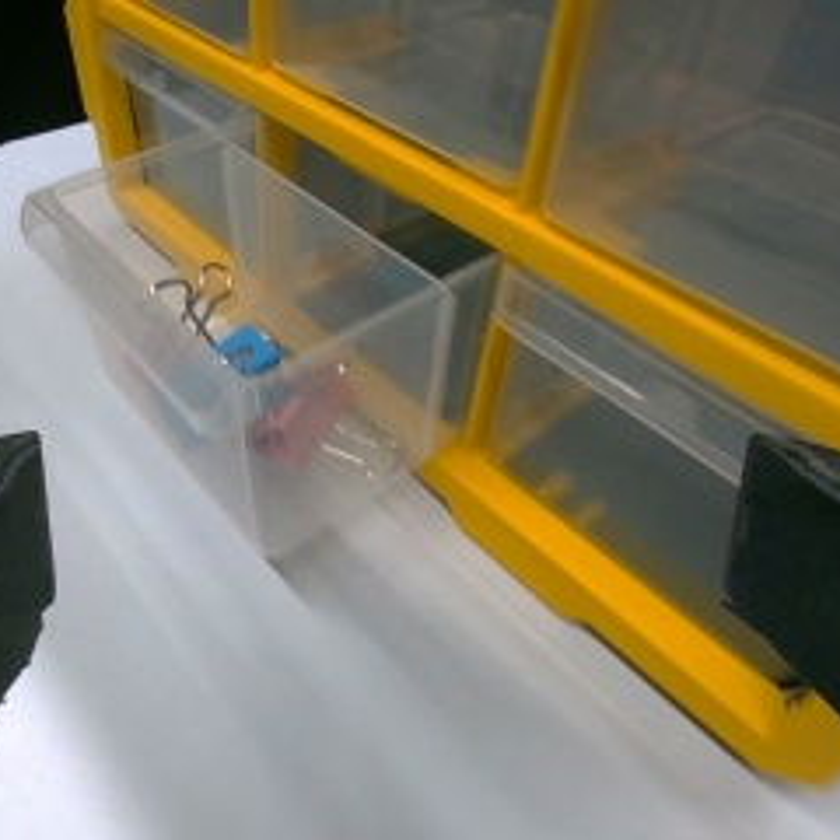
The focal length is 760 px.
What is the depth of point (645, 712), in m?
0.228
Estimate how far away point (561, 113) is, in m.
0.179
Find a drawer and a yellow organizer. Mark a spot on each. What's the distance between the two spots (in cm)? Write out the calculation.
Drawer: at (295, 435), depth ≈ 20.3 cm
Yellow organizer: at (754, 176), depth ≈ 15.2 cm
Offset across the image ≈ 10.8 cm
Depth offset = 20.3 − 15.2 = 5.1 cm
Straight-line distance = √(offset across the image² + depth offset²) = √(10.8² + 5.1²) = 11.9 cm
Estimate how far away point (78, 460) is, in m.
0.299
